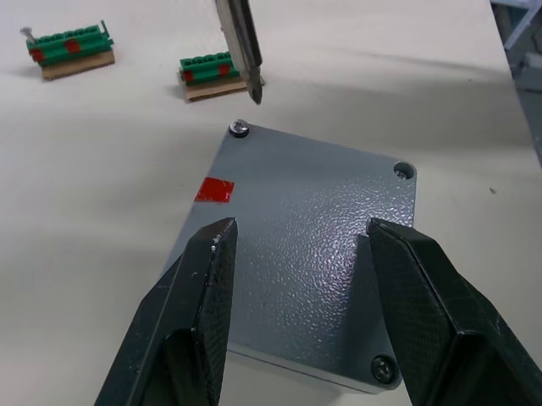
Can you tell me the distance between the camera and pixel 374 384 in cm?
8.0

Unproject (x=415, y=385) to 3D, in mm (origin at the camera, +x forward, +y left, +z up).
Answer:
(68, -30, -38)

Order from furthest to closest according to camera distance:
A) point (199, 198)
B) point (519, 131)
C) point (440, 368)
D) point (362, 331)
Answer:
point (519, 131)
point (199, 198)
point (362, 331)
point (440, 368)

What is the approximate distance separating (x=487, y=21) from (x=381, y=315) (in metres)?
0.308

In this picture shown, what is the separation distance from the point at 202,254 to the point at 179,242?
0.032 m

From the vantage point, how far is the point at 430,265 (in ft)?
0.221

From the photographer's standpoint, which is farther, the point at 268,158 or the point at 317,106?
the point at 317,106

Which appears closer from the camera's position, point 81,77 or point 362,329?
point 362,329

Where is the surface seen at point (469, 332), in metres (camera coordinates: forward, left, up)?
(0.055, -0.034, -0.022)

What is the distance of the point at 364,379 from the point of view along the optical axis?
80 millimetres

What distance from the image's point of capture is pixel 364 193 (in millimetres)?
111

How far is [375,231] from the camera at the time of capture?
0.303 ft

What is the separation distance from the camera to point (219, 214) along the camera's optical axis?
4.16 inches

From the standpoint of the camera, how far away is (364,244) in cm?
10.1

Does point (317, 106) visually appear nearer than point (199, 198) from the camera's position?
No

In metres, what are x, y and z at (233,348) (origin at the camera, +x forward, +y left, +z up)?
(0.089, 0.010, -0.040)

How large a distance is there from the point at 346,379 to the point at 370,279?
0.027 m

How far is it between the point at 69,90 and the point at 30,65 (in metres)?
0.041

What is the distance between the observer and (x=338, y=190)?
0.366 ft

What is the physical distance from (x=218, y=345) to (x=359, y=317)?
39 millimetres

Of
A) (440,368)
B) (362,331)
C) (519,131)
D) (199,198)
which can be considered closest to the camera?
(440,368)

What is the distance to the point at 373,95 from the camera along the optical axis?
0.221 metres

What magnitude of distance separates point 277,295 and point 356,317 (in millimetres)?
22
